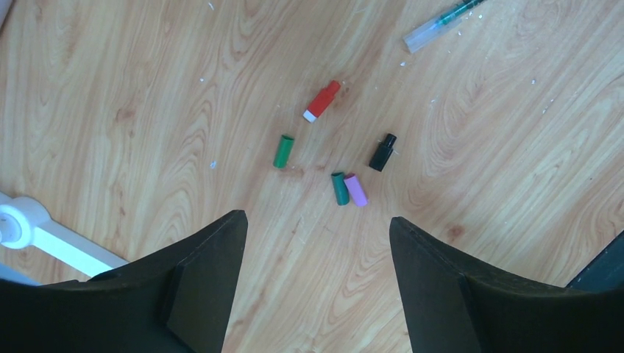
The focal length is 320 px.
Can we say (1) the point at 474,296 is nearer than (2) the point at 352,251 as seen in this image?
Yes

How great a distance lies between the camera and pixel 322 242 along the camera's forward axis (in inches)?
12.97

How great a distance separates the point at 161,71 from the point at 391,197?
251 mm

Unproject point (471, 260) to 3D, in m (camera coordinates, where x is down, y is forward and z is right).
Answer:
(0.023, 0.091, 0.044)

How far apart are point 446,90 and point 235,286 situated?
8.92 inches

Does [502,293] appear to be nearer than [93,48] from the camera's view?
Yes

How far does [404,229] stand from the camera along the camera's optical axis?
0.405 feet

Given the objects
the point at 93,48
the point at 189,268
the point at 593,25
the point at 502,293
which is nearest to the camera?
the point at 502,293

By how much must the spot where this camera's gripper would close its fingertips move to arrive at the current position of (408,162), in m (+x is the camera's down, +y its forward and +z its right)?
(-0.034, 0.138, 0.083)

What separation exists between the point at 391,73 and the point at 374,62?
1.7 centimetres

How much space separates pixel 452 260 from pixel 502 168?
0.224 m

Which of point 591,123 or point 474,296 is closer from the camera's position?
point 474,296

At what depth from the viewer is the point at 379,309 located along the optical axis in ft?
1.122

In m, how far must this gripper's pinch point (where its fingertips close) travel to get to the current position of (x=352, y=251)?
0.189

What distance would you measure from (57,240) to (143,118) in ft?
0.639

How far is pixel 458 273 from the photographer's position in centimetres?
8.0

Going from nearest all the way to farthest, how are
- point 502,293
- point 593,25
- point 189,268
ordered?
point 502,293 < point 189,268 < point 593,25

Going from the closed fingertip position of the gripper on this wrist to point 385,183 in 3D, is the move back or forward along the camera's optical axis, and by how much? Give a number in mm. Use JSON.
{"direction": "forward", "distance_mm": 148}

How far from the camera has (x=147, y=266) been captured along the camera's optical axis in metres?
0.082

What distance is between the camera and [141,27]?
293mm

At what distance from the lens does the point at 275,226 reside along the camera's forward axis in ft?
1.094

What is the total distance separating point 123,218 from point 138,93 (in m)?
0.149

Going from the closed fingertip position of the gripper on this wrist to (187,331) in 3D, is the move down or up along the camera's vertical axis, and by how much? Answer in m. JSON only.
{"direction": "down", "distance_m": 0.023}

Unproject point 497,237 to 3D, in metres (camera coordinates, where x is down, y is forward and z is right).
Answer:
(0.054, 0.294, 0.168)

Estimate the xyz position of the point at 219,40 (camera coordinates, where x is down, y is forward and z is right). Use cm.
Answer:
(-12.5, 28.4, -8.8)

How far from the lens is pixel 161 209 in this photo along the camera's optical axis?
0.354 m

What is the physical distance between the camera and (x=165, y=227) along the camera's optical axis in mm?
360
